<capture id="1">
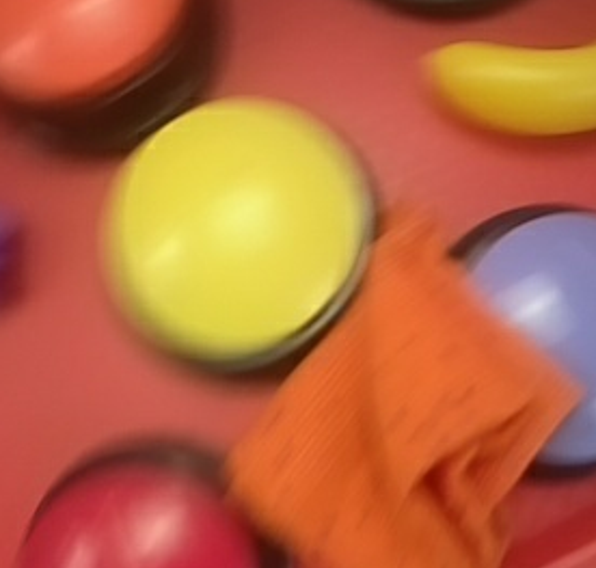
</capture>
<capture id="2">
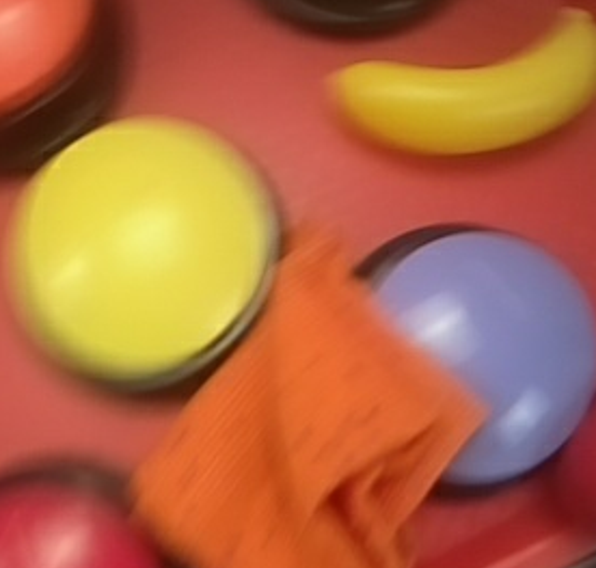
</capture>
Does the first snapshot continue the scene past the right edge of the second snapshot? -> no
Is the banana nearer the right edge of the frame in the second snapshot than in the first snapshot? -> no
